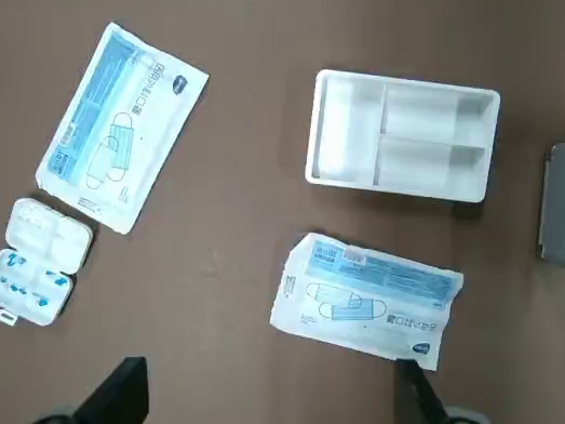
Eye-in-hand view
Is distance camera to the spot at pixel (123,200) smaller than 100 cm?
Yes

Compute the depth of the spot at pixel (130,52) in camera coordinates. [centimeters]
57.1

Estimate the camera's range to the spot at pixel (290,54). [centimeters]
56.8

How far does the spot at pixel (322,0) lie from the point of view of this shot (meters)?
0.562

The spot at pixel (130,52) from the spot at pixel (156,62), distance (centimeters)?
3.7

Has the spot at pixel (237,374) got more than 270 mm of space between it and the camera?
Yes

